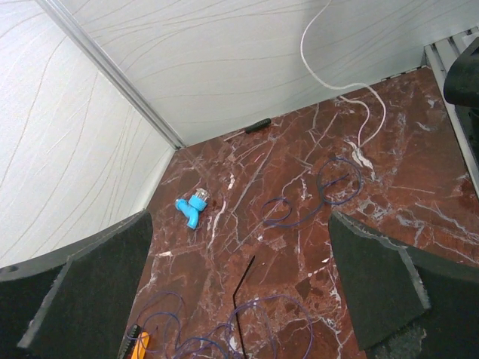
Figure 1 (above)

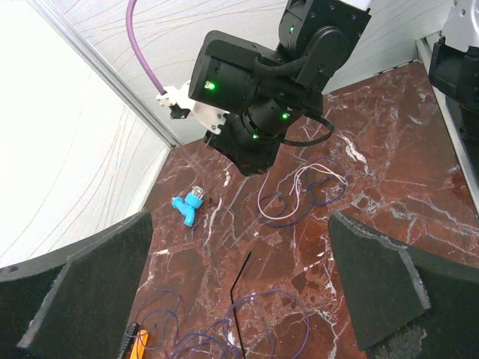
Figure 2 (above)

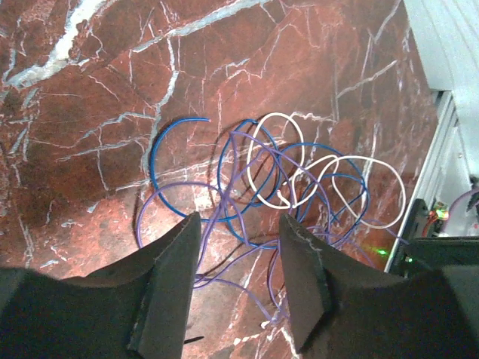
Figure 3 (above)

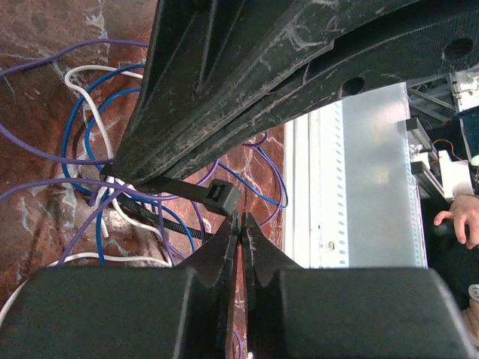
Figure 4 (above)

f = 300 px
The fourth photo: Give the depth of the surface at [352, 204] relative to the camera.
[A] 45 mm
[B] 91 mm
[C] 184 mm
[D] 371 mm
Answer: [D]
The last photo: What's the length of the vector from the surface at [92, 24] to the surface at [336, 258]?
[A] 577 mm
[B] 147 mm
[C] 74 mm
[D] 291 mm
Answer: [D]
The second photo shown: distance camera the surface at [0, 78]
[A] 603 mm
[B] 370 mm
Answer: [A]
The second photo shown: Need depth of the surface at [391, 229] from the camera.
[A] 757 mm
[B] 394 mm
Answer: [B]
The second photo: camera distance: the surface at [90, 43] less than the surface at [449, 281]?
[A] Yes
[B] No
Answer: [B]
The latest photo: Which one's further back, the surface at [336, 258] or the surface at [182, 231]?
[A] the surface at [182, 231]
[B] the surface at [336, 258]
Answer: [B]
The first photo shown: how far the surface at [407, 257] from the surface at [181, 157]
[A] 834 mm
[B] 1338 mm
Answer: [A]
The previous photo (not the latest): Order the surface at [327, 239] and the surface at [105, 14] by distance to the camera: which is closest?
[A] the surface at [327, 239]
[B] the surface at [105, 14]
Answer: [B]
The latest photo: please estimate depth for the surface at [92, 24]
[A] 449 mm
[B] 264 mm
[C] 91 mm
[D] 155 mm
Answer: [D]
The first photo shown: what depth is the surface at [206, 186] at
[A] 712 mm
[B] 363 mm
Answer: [A]
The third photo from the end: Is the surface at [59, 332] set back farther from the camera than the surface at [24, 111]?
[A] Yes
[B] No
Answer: [B]
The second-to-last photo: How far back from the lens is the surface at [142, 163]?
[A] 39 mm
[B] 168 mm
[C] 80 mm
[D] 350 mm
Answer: [B]
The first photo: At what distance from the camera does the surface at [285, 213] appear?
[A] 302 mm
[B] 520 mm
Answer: [B]
